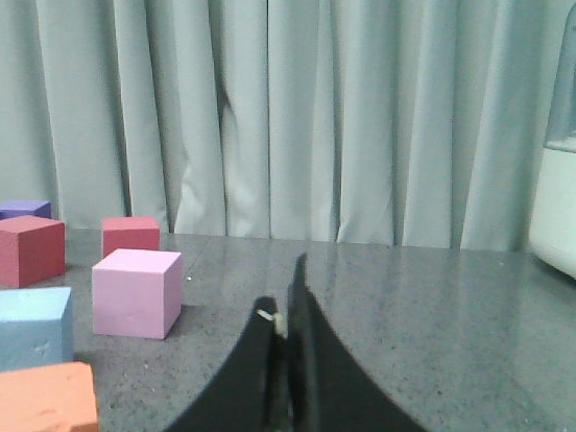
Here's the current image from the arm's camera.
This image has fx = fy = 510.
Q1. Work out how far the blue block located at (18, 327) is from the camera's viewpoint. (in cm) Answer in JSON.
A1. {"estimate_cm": 34}

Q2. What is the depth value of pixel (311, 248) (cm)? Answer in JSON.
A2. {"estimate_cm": 75}

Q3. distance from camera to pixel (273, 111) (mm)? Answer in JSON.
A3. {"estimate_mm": 750}

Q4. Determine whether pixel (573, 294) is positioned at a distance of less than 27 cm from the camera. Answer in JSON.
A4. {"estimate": false}

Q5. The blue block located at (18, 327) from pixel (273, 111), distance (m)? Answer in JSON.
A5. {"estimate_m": 0.49}

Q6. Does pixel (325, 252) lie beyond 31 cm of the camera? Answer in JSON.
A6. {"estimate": true}

